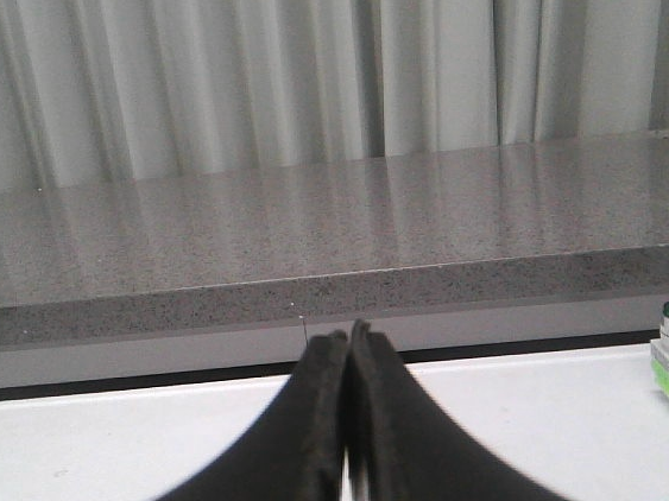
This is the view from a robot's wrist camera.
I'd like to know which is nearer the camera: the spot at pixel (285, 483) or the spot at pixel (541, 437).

The spot at pixel (285, 483)

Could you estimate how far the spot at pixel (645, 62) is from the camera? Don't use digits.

One thousand seventy-three millimetres

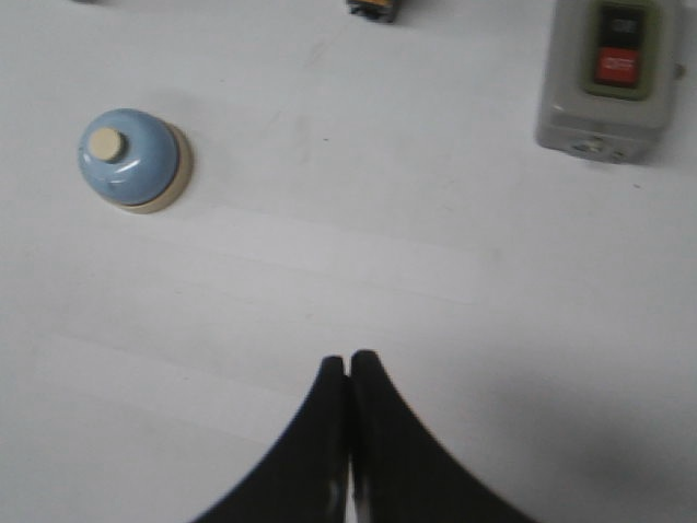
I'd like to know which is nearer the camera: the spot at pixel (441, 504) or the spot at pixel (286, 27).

The spot at pixel (441, 504)

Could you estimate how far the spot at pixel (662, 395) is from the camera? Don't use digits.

Two hundred ninety-four millimetres

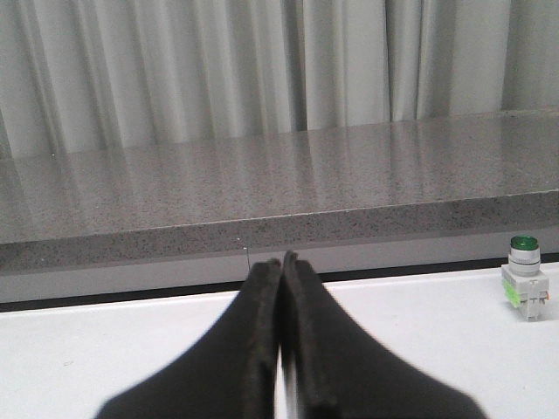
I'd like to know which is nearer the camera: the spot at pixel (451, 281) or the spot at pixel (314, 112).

The spot at pixel (451, 281)

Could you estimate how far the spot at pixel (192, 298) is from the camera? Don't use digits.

Five hundred forty-three millimetres

